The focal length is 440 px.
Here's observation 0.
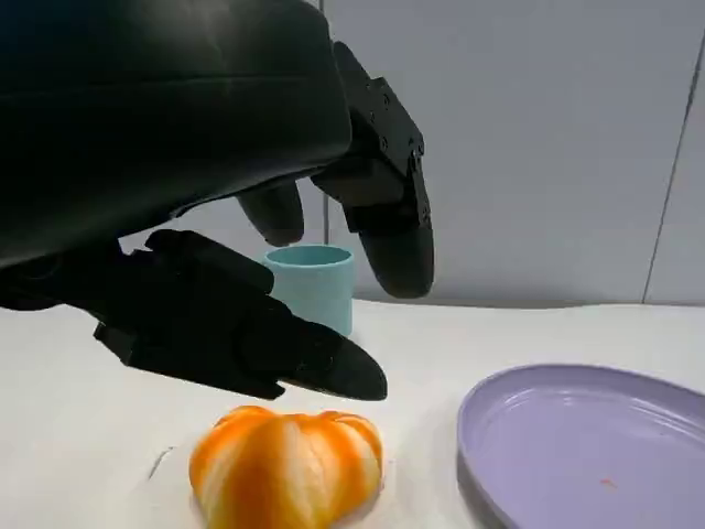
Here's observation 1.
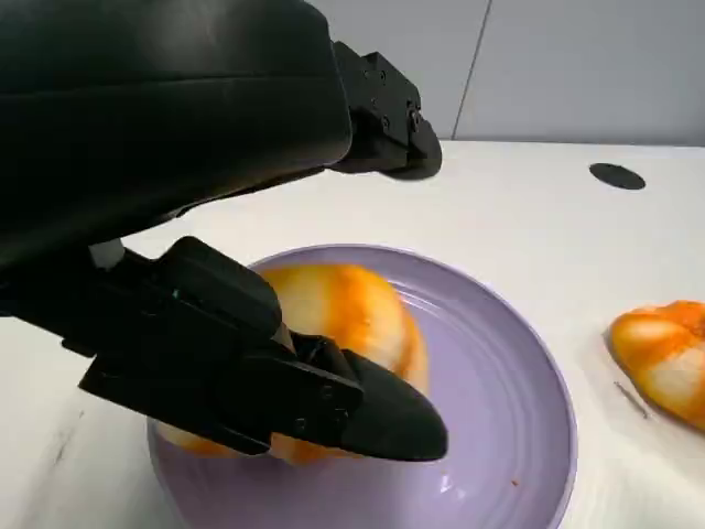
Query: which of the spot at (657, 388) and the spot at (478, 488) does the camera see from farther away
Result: spot at (657, 388)
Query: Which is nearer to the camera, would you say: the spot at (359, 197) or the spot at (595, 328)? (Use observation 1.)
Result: spot at (595, 328)
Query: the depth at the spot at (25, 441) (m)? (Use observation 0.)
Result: 0.296
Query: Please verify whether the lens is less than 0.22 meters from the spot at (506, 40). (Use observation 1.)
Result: no
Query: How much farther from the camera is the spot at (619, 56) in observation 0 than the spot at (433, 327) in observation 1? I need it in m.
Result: 0.183
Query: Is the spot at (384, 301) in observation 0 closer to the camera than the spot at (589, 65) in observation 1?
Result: no
